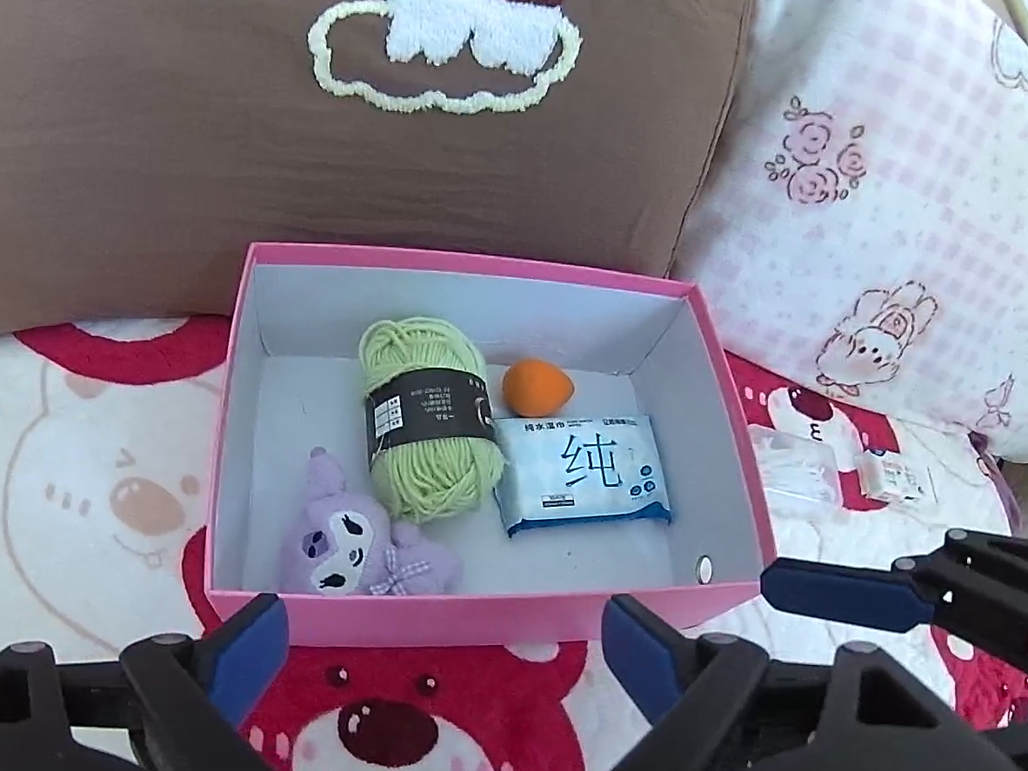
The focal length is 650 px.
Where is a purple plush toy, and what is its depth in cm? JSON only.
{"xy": [343, 547], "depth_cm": 34.8}
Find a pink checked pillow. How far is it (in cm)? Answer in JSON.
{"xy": [908, 229], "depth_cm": 38.7}
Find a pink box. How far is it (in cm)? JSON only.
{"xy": [637, 347], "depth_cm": 45.6}
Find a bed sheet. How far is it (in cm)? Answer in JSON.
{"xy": [43, 464], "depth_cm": 37.8}
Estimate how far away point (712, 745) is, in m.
0.065
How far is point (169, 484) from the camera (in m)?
0.391
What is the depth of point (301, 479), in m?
0.406
